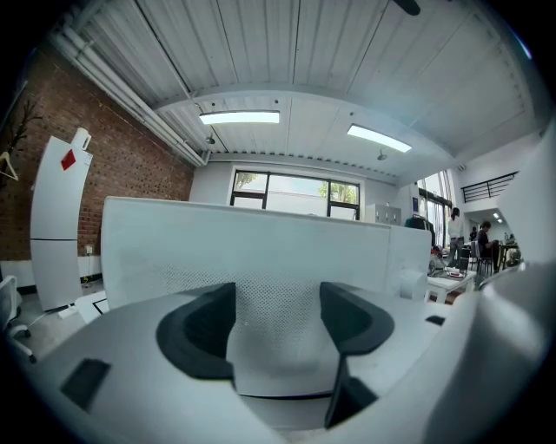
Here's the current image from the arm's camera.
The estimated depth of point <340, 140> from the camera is 2.20 m.
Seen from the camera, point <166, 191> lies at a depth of 2.21 m.
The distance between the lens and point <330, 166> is 3.00 m.
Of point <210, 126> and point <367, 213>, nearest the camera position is point <210, 126>.
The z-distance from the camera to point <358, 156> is 2.59 m.
